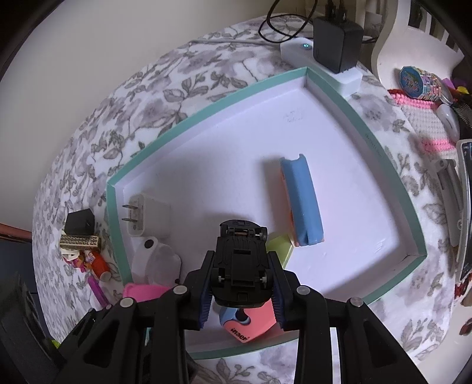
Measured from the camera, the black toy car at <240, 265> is 10.2 centimeters away.
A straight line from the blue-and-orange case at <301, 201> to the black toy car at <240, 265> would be 5.7 centimeters long.
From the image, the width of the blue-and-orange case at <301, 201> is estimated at 2.0 centimeters.
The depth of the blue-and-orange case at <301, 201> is 11.6 centimeters.
